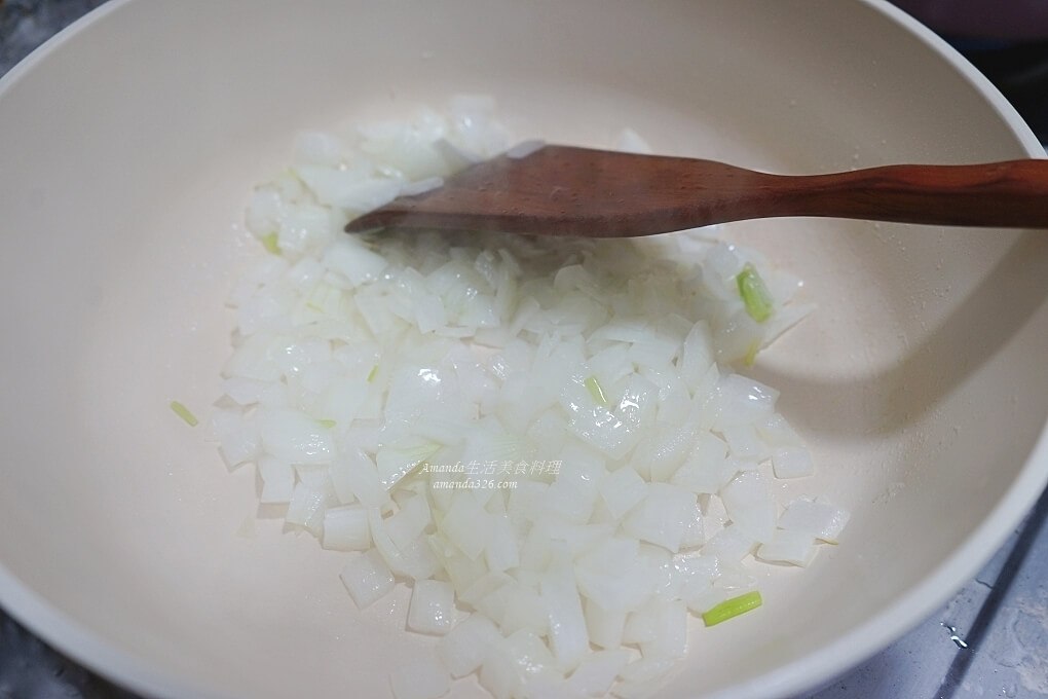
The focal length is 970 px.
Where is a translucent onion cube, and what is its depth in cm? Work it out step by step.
Pixel: (564, 612)
Opposite edges: (557, 556), (571, 665)
Span in the image = sqrt((571 - 557)^2 + (665 - 556)^2) = 110 px
Physical span ≈ 2.2 cm
Distance = focal length * physical span / span in the image = 970 * 2.2 / 110 = 19.4 cm
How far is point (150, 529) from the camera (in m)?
0.21
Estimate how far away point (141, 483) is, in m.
0.22
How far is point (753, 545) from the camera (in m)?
0.21
